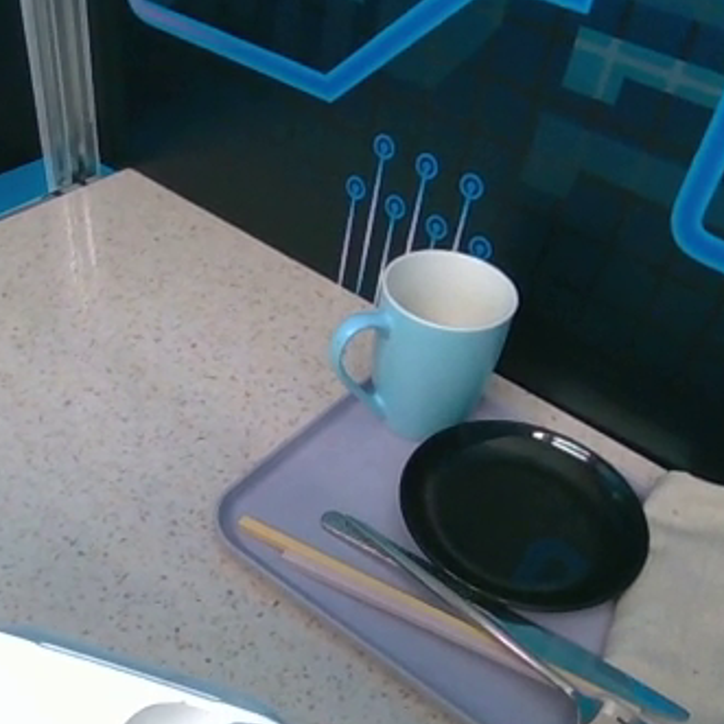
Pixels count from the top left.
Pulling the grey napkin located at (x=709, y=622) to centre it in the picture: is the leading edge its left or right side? Left.
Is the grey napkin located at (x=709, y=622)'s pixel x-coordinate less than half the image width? No.
